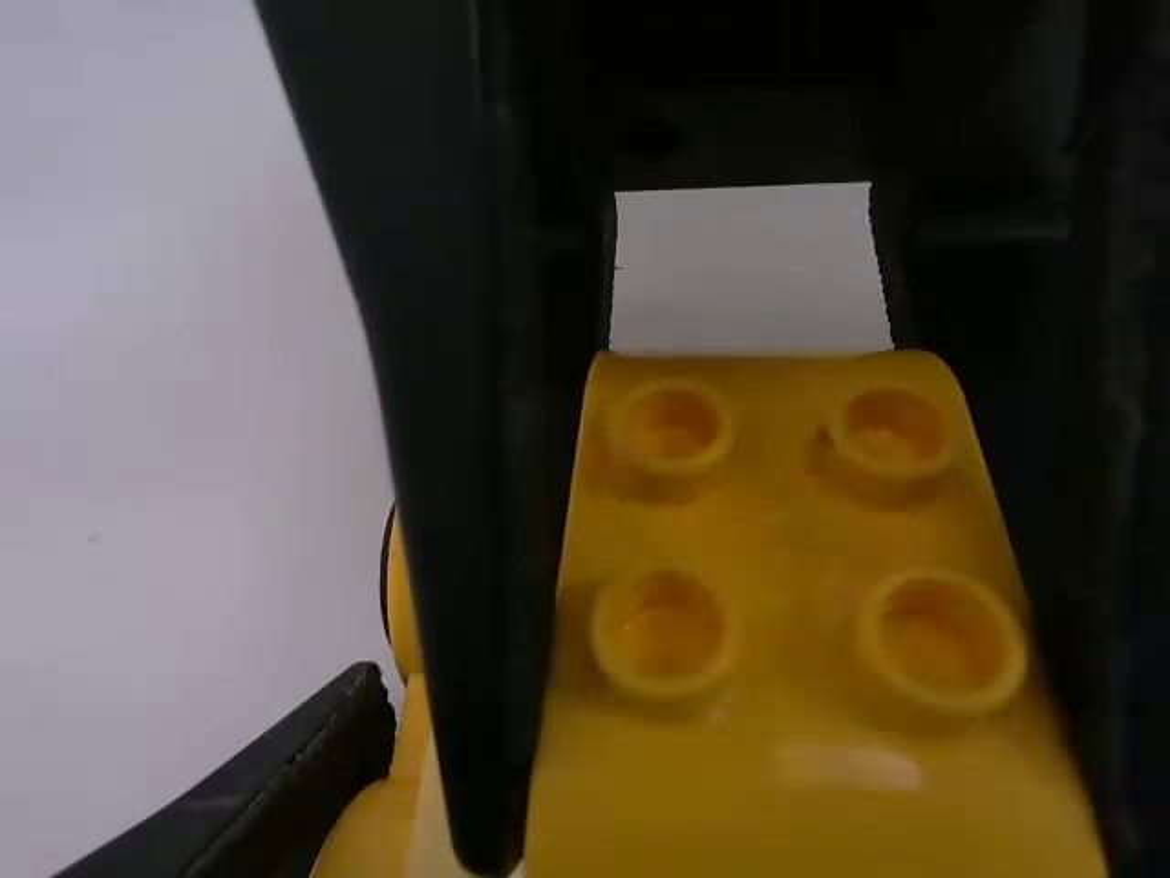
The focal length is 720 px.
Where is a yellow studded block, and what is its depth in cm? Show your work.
Pixel: (785, 732)
Opposite edges: (558, 615), (1028, 615)
Size in the image = 1028 − 558 = 470 px
Physical size ≈ 3.2 cm
Depth = focal length × physical size / size in the image = 720 × 3.2 / 470 = 4.9 cm
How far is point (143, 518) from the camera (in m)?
0.137
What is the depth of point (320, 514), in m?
0.134
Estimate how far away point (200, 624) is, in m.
0.122
